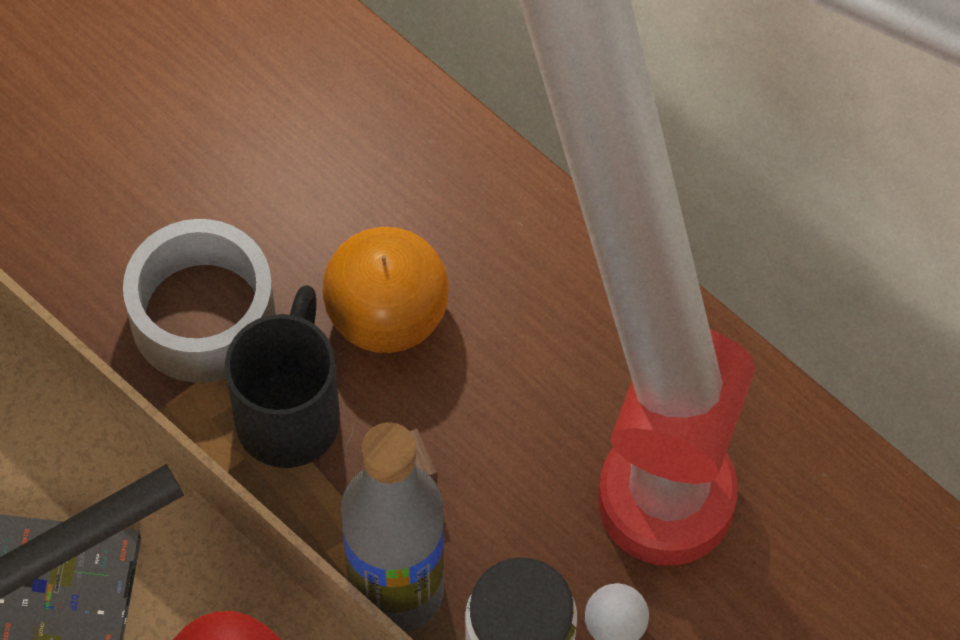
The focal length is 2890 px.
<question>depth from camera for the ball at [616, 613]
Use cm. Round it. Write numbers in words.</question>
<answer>One hundred seventy-eight centimetres.</answer>
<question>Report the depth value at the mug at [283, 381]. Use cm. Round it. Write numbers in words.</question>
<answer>One hundred eighty-eight centimetres.</answer>
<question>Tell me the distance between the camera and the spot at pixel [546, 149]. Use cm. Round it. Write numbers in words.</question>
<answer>Two hundred twenty-eight centimetres.</answer>
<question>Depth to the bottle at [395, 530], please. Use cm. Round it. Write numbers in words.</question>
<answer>One hundred sixty-seven centimetres.</answer>
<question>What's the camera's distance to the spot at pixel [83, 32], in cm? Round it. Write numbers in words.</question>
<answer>Two hundred centimetres.</answer>
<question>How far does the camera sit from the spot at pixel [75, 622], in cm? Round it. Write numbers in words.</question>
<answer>One hundred eighty centimetres.</answer>
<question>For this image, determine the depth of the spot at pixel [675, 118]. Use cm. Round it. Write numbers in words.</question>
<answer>Two hundred six centimetres.</answer>
